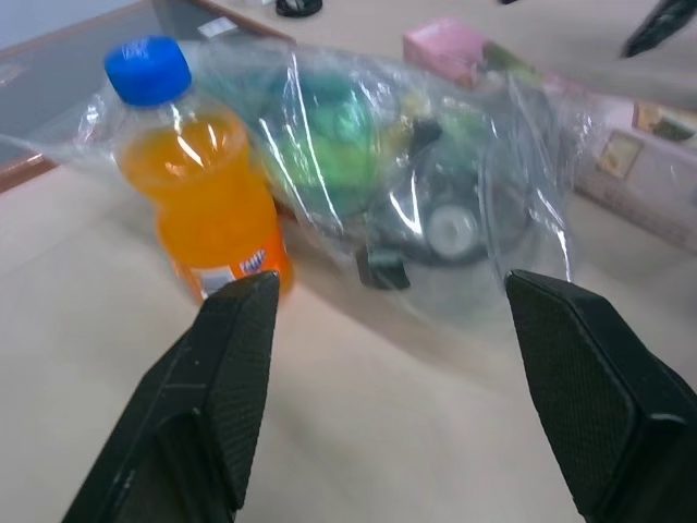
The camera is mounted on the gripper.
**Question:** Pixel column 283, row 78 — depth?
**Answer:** Roughly 21.1 centimetres from the viewpoint.

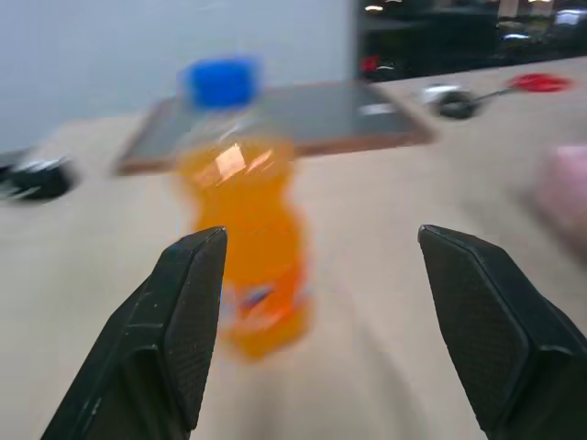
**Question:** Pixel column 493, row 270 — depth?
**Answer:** Roughly 7.0 centimetres from the viewpoint.

